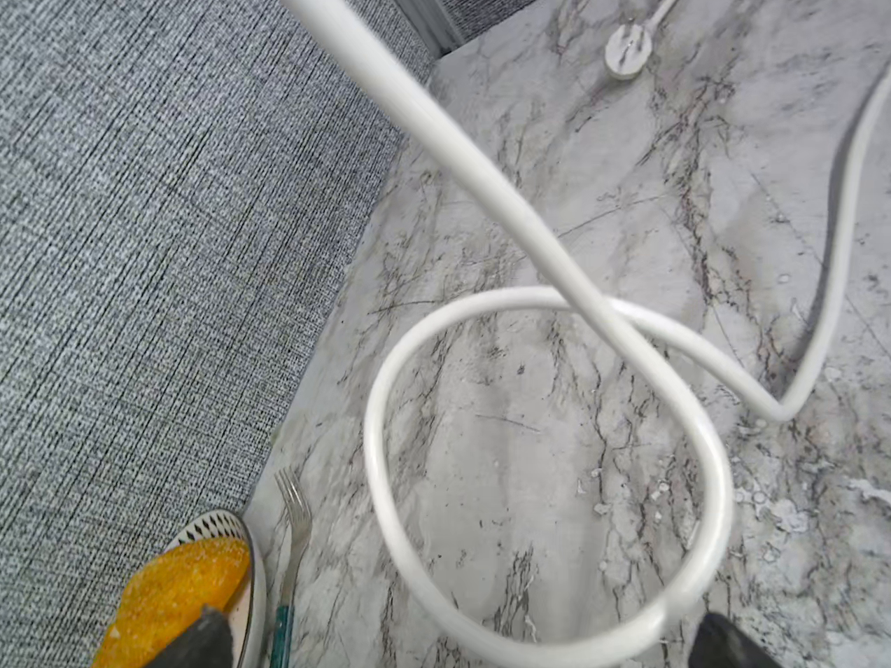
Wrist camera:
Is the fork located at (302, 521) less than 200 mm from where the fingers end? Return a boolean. False
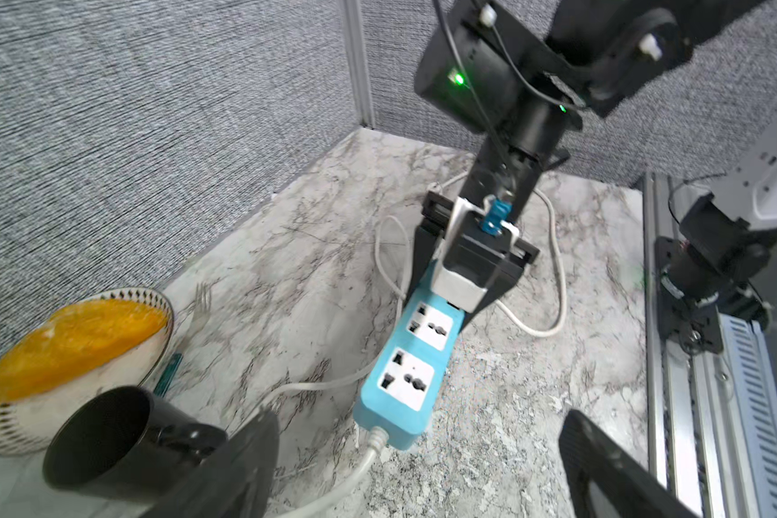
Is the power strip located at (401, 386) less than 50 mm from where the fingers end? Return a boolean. False
